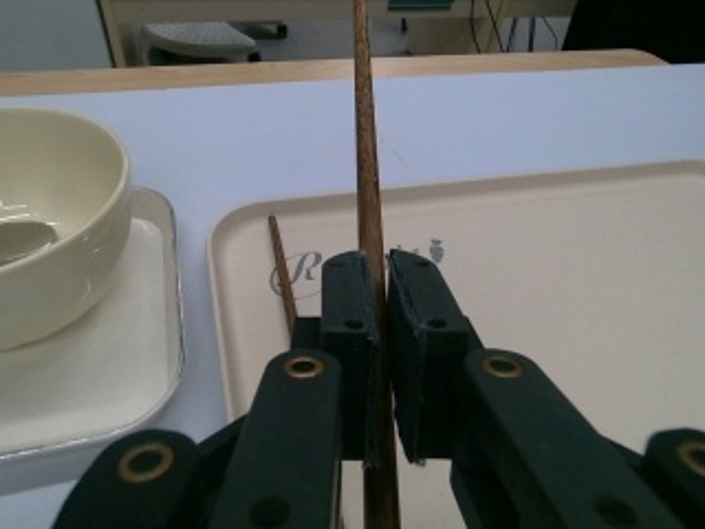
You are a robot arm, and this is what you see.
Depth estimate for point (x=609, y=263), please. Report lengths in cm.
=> The camera is 28.3 centimeters from point (x=609, y=263).
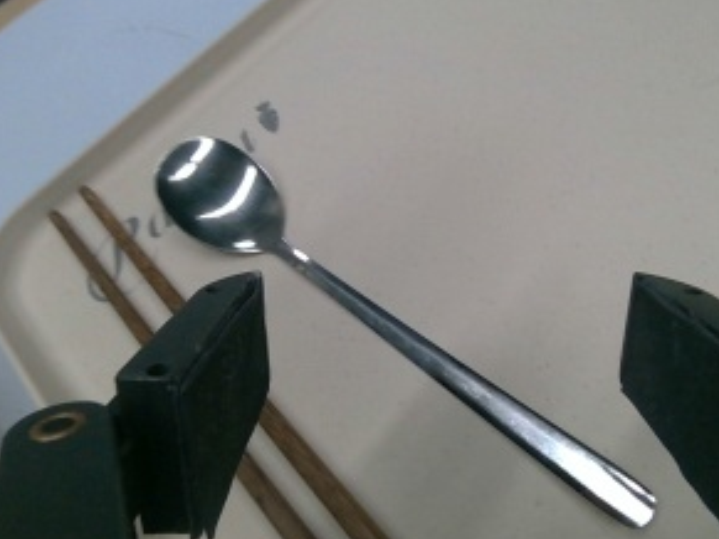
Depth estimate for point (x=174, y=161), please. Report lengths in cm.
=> The camera is 19.4 centimeters from point (x=174, y=161).
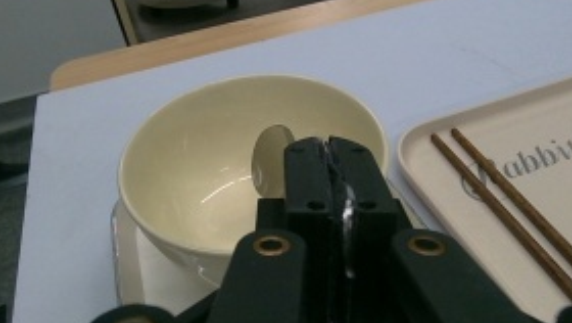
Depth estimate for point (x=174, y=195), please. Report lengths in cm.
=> The camera is 23.0 centimeters from point (x=174, y=195).
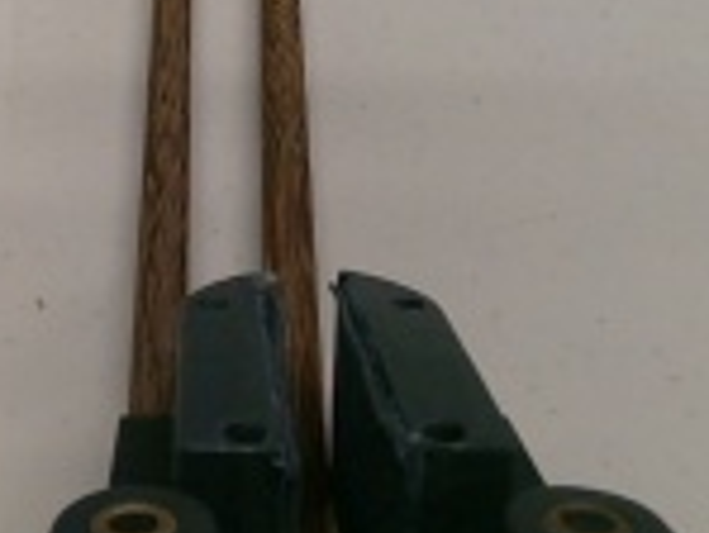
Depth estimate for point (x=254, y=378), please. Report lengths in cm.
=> The camera is 8.3 centimeters from point (x=254, y=378).
